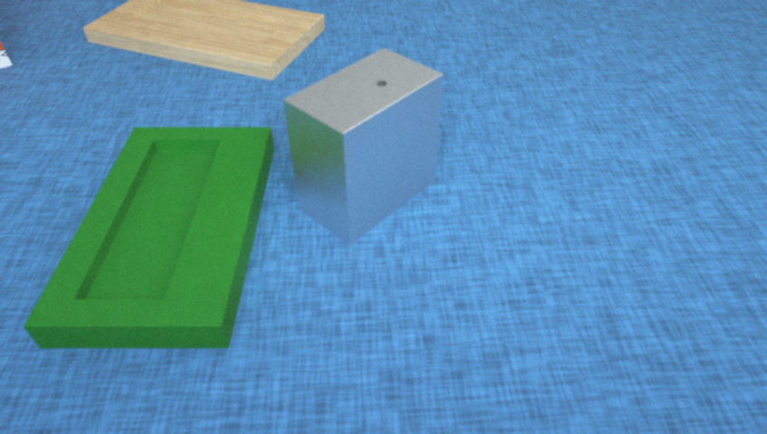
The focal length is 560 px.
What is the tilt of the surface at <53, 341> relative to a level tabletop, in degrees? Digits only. 90
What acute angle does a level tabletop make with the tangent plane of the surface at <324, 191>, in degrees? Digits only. 90
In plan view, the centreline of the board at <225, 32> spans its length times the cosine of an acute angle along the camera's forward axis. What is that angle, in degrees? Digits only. 69
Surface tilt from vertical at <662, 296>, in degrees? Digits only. 90
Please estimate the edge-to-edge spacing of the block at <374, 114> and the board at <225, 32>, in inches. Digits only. 4.9
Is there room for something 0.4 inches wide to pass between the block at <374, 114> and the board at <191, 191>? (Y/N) Y
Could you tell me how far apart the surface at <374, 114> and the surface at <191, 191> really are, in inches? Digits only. 4.9
